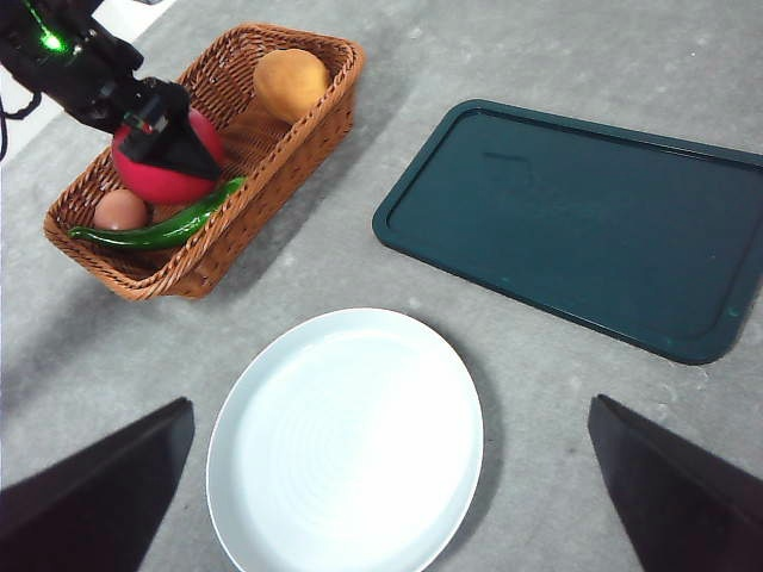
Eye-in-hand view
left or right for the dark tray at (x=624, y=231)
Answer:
right
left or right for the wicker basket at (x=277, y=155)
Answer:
left
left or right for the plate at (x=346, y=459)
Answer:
left
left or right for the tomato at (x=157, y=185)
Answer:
left
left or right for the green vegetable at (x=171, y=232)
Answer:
left
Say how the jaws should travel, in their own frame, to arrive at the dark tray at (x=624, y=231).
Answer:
Right by 15.9 centimetres, down by 2.8 centimetres, forward by 25.3 centimetres
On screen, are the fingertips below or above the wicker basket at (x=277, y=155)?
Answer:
Below
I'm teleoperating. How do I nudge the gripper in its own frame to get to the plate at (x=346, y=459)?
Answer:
Left by 2.9 centimetres, down by 15.8 centimetres, forward by 17.8 centimetres
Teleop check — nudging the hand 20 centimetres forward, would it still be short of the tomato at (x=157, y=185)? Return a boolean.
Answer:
True
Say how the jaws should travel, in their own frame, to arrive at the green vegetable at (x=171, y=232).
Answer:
Left by 18.8 centimetres, down by 5.3 centimetres, forward by 34.2 centimetres
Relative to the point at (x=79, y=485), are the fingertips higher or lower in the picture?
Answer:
Higher
